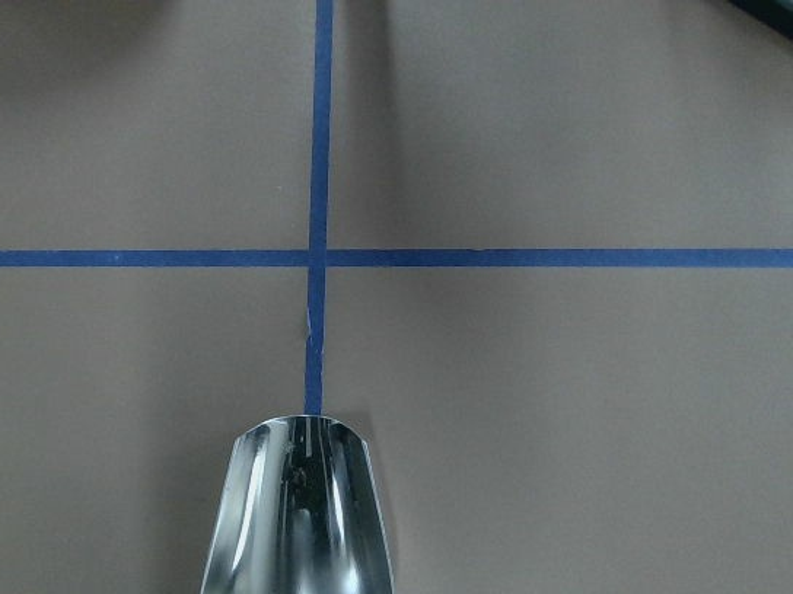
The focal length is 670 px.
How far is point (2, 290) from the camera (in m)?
0.401
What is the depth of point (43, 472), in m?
0.390
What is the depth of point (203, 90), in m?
0.398
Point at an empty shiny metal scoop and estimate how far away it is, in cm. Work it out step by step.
Pixel: (296, 574)
Edge pixels: (209, 556), (388, 556)
Span in the image = 388 − 209 = 179 px
Physical span ≈ 9.2 cm
Distance from the camera = focal length × physical span ÷ span in the image = 670 × 9.2 ÷ 179 = 34.4 cm
